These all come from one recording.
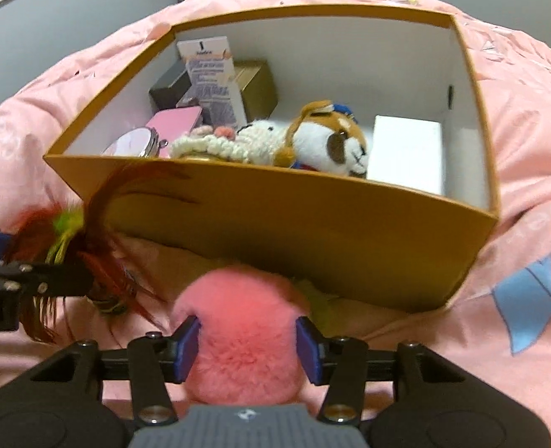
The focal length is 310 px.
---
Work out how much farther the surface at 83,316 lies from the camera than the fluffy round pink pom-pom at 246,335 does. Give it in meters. That's about 0.075 m.
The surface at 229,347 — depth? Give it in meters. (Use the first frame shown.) Looks like 0.123 m.
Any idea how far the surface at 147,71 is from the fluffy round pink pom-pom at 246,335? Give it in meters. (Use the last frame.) Estimated: 0.300 m.
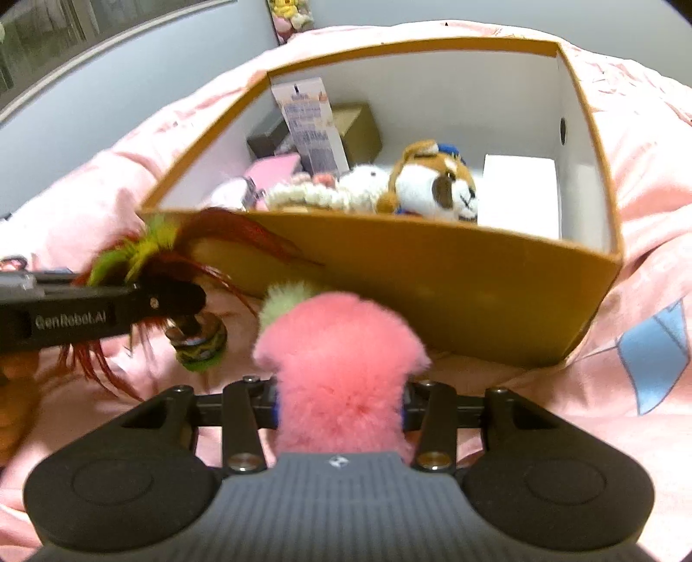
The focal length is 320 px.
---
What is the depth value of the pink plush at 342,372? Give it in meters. It's about 0.100 m away.
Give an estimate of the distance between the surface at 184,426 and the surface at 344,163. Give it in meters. Approximately 0.273 m.
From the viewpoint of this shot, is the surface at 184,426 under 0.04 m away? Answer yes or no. No
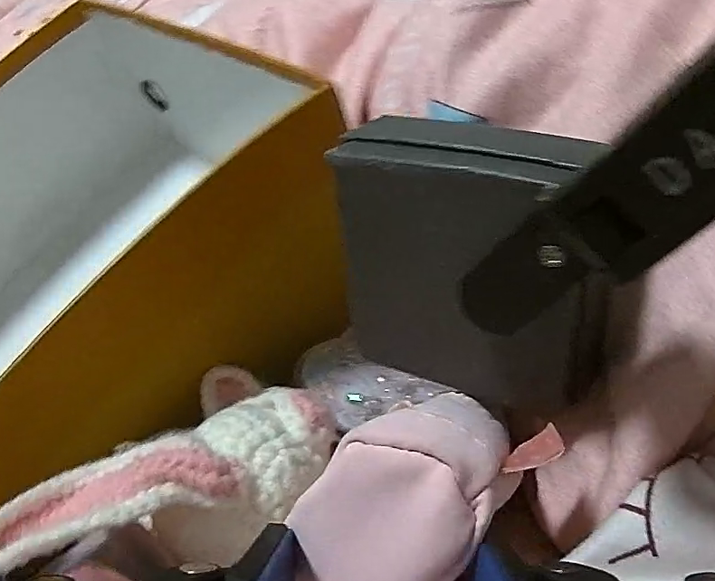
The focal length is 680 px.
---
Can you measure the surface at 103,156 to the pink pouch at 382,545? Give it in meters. Estimated: 0.339 m.
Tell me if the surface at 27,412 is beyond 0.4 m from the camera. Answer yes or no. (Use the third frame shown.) No
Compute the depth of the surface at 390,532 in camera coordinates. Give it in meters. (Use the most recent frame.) I'd estimate 0.141 m.
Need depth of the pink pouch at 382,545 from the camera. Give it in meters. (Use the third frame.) Estimated at 0.140 m.
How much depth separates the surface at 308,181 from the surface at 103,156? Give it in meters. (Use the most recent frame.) Roughly 0.159 m farther from the camera.
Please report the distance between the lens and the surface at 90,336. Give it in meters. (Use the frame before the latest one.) The camera is 0.135 m from the surface at 90,336.
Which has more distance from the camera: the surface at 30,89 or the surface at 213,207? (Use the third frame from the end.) The surface at 30,89, by depth.
